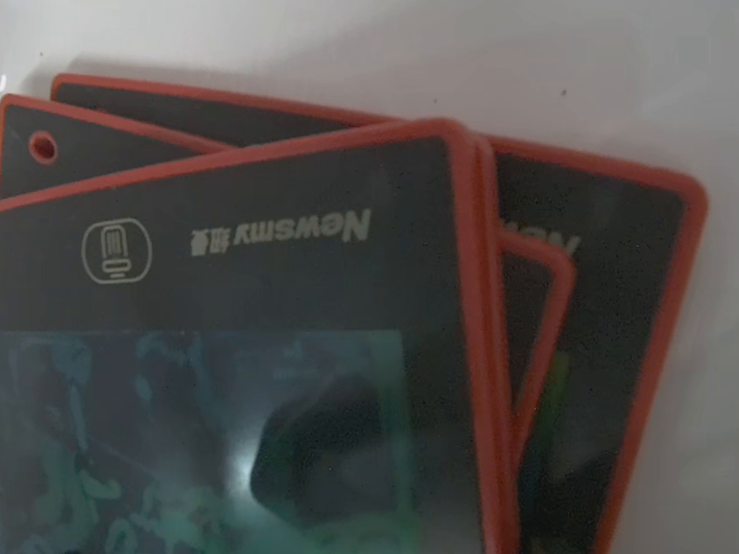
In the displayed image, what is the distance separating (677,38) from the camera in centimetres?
10.4

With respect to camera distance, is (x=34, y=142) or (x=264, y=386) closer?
(x=264, y=386)

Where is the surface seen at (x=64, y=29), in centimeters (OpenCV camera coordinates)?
(-7.3, -5.5, 12.6)

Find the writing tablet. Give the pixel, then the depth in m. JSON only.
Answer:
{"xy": [190, 474], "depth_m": 0.102}

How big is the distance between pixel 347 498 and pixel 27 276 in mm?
75

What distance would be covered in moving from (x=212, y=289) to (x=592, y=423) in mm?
67

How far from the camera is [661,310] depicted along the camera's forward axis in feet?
0.348

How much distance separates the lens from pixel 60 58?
12.7 centimetres

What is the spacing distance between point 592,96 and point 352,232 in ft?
0.160

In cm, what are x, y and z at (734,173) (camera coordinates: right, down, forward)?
(5.5, -1.6, 10.6)

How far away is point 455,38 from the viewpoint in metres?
0.110

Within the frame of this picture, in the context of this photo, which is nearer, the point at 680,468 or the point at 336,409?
the point at 336,409

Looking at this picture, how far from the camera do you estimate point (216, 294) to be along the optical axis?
9.8 cm

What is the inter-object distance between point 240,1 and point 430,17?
0.127ft

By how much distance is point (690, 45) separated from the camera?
0.340ft

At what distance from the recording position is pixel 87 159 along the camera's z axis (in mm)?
116

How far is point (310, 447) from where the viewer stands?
96 millimetres
